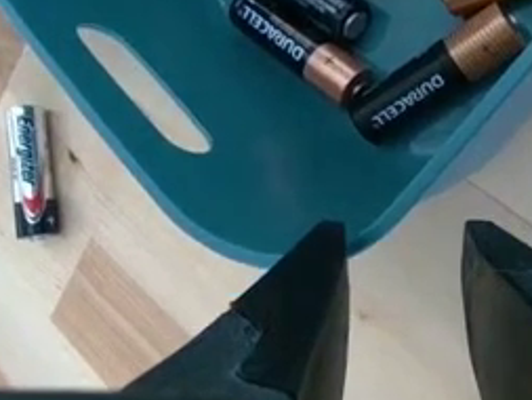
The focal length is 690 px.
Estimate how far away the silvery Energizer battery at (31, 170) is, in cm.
25.4
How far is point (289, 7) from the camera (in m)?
0.20
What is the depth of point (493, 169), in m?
0.18
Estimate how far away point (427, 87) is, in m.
0.17
